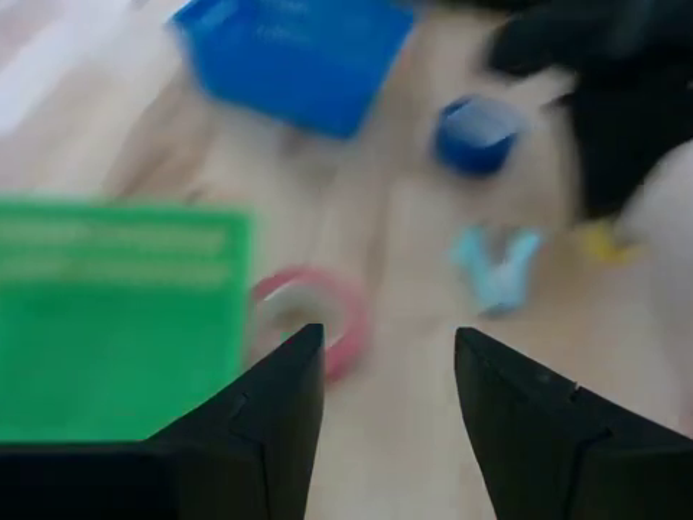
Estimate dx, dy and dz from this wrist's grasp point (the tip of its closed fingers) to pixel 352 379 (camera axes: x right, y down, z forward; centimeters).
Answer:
(-0.7, 4.3, 13.8)

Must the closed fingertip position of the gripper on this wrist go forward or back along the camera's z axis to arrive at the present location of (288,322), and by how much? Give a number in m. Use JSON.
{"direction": "forward", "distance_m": 0.153}

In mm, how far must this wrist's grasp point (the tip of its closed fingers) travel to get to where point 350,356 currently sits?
126

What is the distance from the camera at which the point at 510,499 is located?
0.078 metres

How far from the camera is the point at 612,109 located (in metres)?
0.257

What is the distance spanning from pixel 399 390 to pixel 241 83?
0.243 m

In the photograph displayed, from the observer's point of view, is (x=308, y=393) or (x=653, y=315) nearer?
(x=308, y=393)

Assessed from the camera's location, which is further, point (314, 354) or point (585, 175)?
point (585, 175)

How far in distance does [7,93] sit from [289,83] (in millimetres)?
209

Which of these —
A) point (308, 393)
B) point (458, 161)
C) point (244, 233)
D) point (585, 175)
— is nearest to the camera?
point (308, 393)

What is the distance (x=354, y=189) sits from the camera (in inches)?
12.96

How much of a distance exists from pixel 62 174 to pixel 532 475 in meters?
0.328

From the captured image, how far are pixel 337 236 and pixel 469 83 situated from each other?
22.7 cm

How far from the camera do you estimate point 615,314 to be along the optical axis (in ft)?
0.969

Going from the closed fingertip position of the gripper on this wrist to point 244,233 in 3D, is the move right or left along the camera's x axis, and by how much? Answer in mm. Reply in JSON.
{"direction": "left", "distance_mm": 59}

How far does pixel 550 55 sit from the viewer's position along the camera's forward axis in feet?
0.793

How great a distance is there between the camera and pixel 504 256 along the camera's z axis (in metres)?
0.311

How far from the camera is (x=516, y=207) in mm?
340

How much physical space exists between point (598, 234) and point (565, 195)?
0.148ft

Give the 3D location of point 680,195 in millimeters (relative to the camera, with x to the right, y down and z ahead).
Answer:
(270, -52, 374)

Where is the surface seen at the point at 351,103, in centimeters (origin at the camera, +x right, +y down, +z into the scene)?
(0.3, -10.8, 32.4)

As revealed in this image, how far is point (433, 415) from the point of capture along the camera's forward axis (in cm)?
24.1

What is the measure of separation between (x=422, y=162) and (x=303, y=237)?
118 millimetres

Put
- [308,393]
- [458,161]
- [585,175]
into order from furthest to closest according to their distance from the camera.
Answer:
[458,161]
[585,175]
[308,393]

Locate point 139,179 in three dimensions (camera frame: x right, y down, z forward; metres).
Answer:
(-0.137, -0.053, 0.309)

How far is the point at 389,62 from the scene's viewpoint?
1.221 ft

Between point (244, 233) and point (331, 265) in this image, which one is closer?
point (244, 233)
